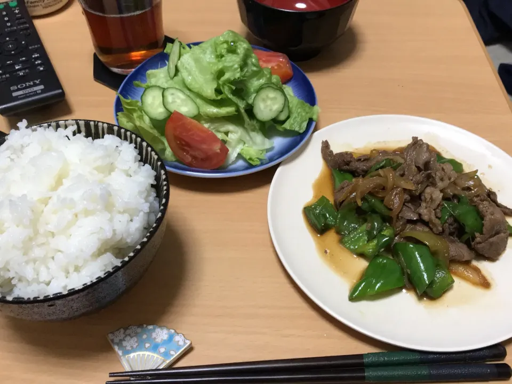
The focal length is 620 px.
| camera depth of the blue salad plate seen at 240,163 | 44.1 cm |
| the blue fan-shaped chopstick rest seen at 148,346 camera range | 34.9 cm |
| the green bell pepper piece seen at 378,278 depth from viewpoint | 37.6 cm |
| the black coaster z distance from camera | 50.5 cm |
| depth at the tomato wedge seen at 194,143 | 42.2 cm |
| direct distance the tomato wedge seen at 194,143–the green bell pepper piece seen at 378,278 | 15.1 cm |
| farthest of the black chopstick seen at 325,362 and point 275,99 | point 275,99 |
